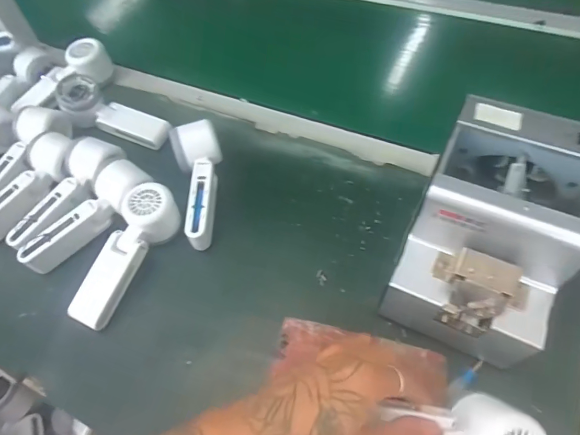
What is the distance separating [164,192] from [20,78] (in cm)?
35.9

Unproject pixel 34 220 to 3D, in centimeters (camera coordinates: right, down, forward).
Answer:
(-29.2, 0.4, 45.6)

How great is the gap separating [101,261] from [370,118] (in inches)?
62.73

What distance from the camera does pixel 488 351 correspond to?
1.316 ft

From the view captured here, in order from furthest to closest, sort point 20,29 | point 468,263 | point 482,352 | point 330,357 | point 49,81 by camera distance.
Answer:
1. point 20,29
2. point 49,81
3. point 482,352
4. point 468,263
5. point 330,357

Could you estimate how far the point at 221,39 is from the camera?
1.546 metres

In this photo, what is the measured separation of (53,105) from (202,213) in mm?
332

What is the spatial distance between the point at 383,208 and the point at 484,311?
0.177m

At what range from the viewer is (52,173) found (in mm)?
505

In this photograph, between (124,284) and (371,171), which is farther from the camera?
(371,171)

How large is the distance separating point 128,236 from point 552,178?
414mm

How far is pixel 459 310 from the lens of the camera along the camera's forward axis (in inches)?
14.11

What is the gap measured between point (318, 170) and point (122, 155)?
0.823ft

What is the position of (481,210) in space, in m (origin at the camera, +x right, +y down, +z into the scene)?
(0.146, -0.005, 0.334)

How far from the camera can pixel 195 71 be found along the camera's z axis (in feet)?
5.141

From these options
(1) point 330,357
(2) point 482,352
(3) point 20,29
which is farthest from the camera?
(3) point 20,29

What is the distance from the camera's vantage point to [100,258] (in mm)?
433

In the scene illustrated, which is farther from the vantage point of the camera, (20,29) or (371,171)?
(20,29)

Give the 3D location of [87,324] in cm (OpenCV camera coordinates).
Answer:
(-20.8, 11.0, 41.3)

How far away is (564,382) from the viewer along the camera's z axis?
0.392 meters

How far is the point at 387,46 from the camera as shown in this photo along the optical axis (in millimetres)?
1709

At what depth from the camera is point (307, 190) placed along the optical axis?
516 millimetres

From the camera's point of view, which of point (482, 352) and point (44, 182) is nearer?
point (482, 352)
